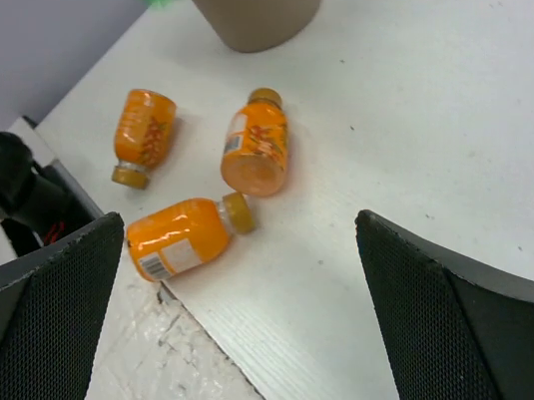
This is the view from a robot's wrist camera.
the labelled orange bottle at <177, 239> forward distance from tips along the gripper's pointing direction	94mm.
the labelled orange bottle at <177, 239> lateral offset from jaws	Left by 59mm.
